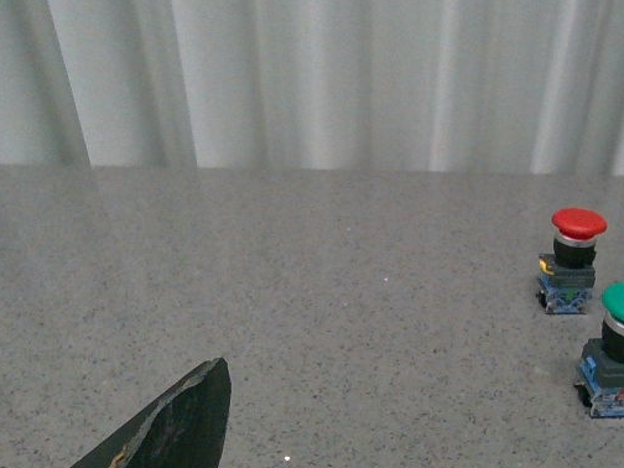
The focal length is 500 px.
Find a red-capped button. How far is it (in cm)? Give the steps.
Pixel: (576, 222)
Opposite edges: (552, 217), (605, 230)
Span in pixels = sqrt((605 - 552)**2 + (230 - 217)**2) = 55 px
Physical span ~ 3.8 cm
Depth = focal length * physical span / span in pixels = 500 * 3.8 / 55 = 34.5 cm
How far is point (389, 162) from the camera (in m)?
0.704
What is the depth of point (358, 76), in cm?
65.0
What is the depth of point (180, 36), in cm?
61.0
